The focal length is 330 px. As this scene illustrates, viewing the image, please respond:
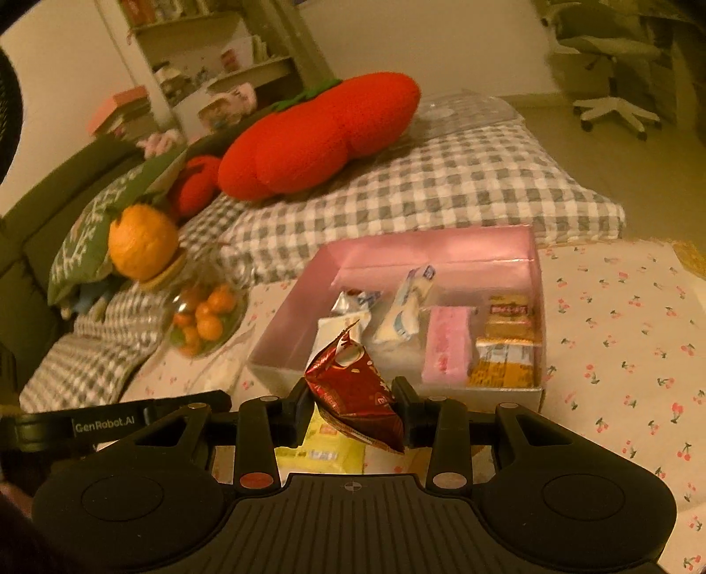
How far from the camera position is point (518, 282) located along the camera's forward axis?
307 mm

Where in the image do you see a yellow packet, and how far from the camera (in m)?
[329,451], 0.239 m

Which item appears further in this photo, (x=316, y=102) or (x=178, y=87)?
(x=178, y=87)

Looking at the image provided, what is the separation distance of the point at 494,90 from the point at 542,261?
197.7 cm

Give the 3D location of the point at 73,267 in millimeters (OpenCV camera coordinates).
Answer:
(-556, -74, 471)

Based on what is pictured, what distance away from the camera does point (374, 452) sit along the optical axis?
0.24m

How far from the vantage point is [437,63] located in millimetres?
1602

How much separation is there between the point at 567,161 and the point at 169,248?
141.5 cm

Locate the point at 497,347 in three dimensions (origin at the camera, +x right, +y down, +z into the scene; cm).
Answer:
(11.2, 3.3, 23.8)

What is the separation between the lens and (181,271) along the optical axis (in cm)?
38.3

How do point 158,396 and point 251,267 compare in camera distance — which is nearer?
point 158,396

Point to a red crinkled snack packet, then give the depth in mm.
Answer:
(353,389), 122 mm

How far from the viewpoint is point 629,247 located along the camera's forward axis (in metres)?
0.28

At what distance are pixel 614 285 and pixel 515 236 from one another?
0.401 ft

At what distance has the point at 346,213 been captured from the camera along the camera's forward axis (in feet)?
1.37

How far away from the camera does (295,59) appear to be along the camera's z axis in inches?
59.66

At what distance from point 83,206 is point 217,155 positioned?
468 millimetres

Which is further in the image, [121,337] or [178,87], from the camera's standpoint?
[178,87]

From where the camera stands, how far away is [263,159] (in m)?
0.41
